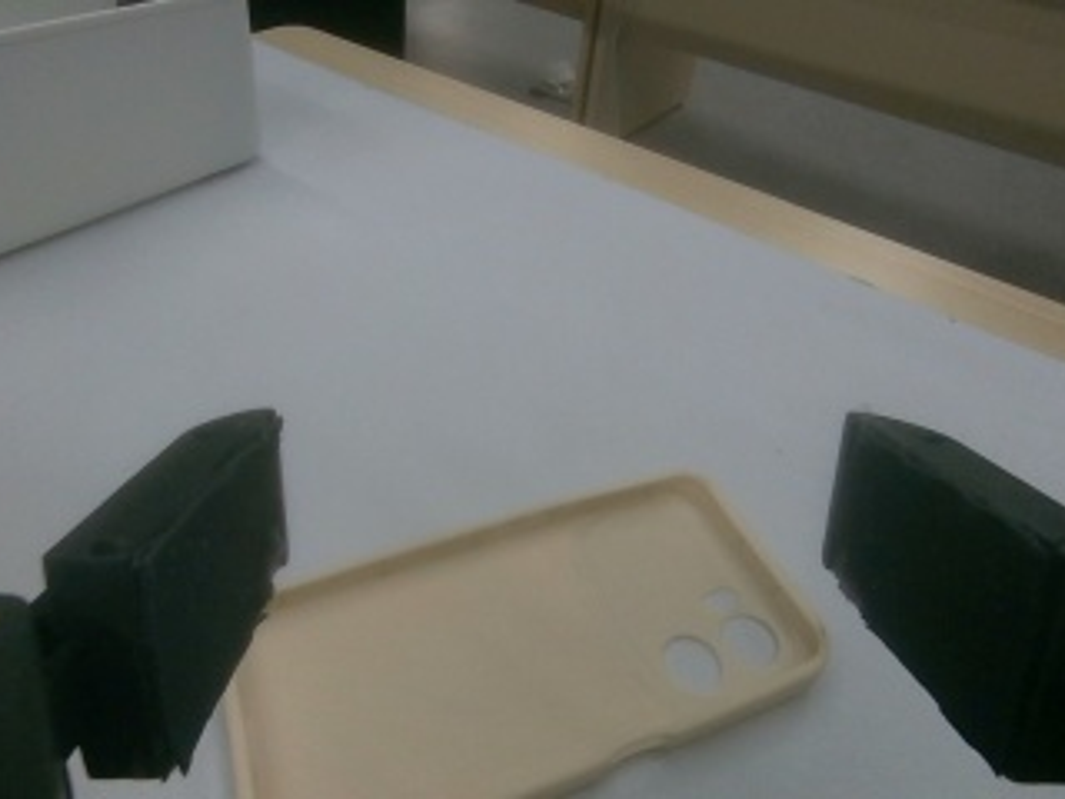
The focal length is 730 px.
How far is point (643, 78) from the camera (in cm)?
196.8
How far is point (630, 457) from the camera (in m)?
0.276
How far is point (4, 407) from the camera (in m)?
0.275
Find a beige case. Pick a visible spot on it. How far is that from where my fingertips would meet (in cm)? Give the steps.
Where the fingertips would meet: pixel (549, 441), depth ≈ 11.2 cm
Beige case: pixel (537, 647), depth ≈ 21.8 cm
Ahead = object depth − fingertip depth = 21.8 − 11.2 = 10.6 cm
Right of the fingertips ≈ 0.5 cm
Down from the fingertips ≈ 6.8 cm
Straight-line distance = √(ahead² + right² + down²) = √(10.6² + 0.5² + 6.8²) = 12.6 cm
